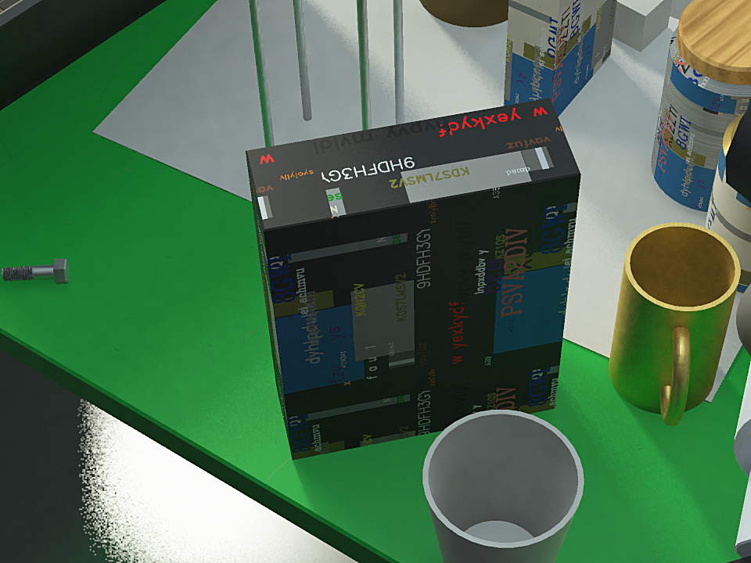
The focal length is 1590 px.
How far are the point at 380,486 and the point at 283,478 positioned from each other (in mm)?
59

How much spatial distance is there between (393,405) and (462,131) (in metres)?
0.191

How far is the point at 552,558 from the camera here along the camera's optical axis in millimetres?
869

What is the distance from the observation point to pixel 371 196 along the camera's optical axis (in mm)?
814

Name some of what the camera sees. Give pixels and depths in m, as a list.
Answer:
- bolt (39, 272): 1.055 m
- mug (670, 330): 0.917 m

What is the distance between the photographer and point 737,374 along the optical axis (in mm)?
1004

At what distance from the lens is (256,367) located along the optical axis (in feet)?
3.335

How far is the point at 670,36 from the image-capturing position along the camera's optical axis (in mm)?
1195

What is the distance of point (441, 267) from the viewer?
85.6 cm

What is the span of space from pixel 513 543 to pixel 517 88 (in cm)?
41.1

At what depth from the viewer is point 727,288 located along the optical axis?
942 mm

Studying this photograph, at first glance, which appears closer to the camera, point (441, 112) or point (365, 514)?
point (365, 514)

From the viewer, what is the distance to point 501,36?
120.0cm

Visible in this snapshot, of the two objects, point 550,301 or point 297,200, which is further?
point 550,301

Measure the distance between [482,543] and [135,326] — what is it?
0.321m

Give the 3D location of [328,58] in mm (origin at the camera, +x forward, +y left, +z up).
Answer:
(1190, 35, 167)

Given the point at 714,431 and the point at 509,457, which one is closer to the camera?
the point at 509,457

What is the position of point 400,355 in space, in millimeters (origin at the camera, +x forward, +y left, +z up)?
(910, -14, -42)
